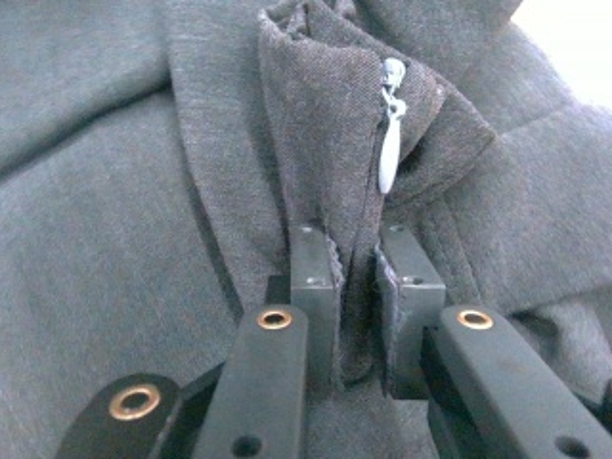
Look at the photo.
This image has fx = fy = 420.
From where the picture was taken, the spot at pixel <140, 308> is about 11.6 centimeters away.
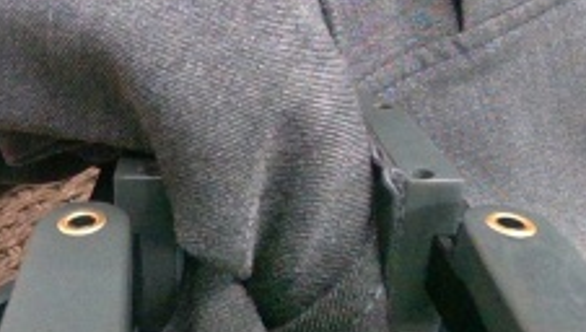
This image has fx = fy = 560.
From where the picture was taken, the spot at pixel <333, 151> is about 8.2 centimeters away.
